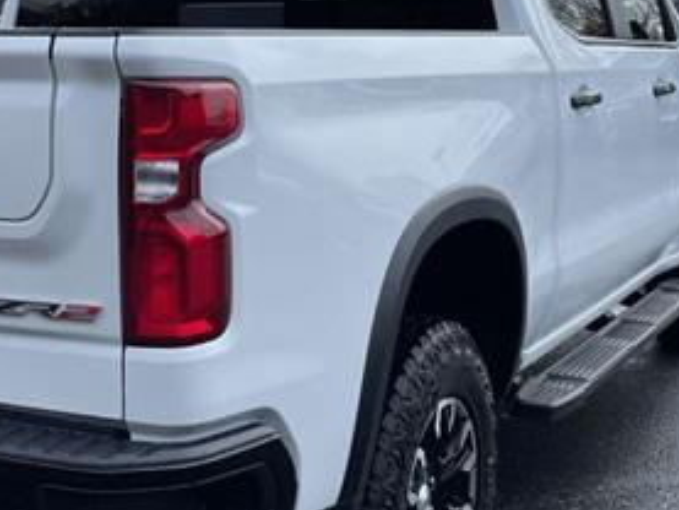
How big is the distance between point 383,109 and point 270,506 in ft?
2.99

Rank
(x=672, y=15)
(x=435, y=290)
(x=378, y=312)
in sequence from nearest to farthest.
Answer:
1. (x=378, y=312)
2. (x=435, y=290)
3. (x=672, y=15)

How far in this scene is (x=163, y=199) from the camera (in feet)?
7.60

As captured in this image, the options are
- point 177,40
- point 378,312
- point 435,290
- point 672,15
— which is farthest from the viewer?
point 672,15

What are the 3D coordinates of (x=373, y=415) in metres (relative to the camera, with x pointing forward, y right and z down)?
(2.88, 0.07, 0.35)

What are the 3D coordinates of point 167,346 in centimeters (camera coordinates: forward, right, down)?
(235, -31, 17)

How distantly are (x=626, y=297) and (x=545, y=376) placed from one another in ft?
3.64

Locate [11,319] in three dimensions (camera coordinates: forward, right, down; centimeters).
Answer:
(243, -62, 12)

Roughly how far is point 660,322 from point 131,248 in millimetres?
3177

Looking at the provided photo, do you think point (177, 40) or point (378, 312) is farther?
point (378, 312)

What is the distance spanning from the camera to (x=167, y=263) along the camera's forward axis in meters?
2.33

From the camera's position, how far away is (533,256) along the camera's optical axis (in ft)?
12.5

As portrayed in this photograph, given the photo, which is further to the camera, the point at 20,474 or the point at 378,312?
the point at 378,312

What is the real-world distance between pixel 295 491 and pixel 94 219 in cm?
69

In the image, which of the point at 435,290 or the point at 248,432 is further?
the point at 435,290

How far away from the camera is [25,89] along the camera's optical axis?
2.34 m

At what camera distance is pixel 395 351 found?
3175 millimetres

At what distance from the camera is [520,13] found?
13.1ft

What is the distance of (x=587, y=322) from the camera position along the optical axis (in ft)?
15.3

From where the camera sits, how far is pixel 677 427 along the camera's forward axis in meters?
5.42

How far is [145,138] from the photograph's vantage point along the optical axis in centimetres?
230

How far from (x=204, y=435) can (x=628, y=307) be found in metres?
3.31

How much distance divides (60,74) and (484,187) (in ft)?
4.56
